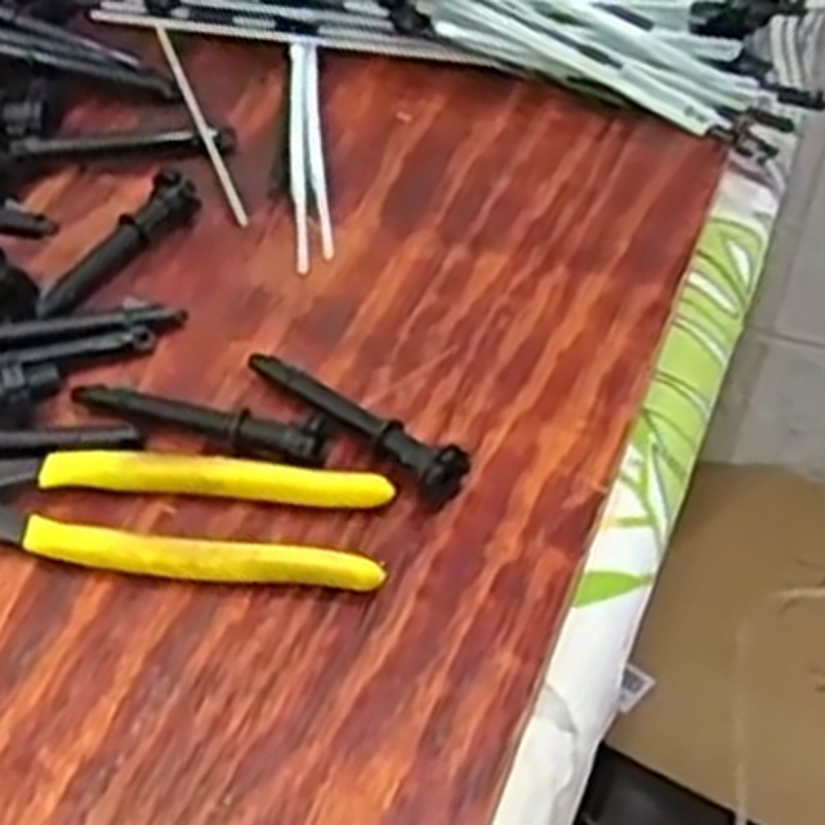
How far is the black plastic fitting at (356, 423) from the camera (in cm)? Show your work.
Opposite edges: (260, 354), (453, 499)
True span ≈ 8.4 cm
Span in pixels = sqrt((453 - 260)^2 + (499 - 354)^2) = 241 px
Focal length ≈ 1440 px
Distance = focal length * true span / span in pixels = 1440 * 8.4 / 241 = 50.2 cm
